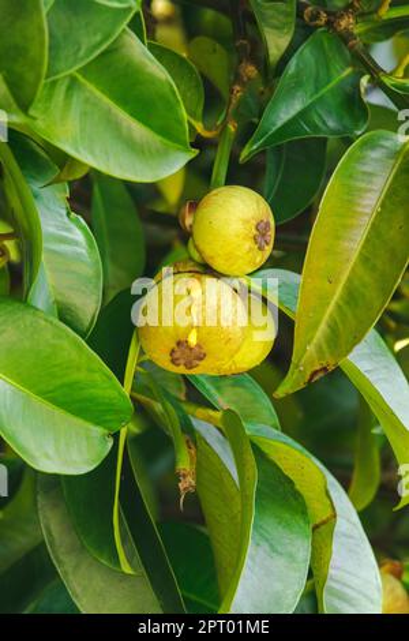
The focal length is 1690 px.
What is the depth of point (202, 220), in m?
0.855
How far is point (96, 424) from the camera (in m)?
0.814
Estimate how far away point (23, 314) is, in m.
0.814
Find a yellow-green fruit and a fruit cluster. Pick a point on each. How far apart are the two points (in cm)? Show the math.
Yellow-green fruit: at (192, 323), depth ≈ 83.6 cm
Fruit cluster: at (210, 297), depth ≈ 83.8 cm
Gap across the image ≈ 1.6 cm
Depth gap = 83.8 - 83.6 = 0.2 cm
Total distance = sqrt(gap across the image^2 + depth gap^2) = sqrt(1.6^2 + 0.2^2) = 1.6 cm
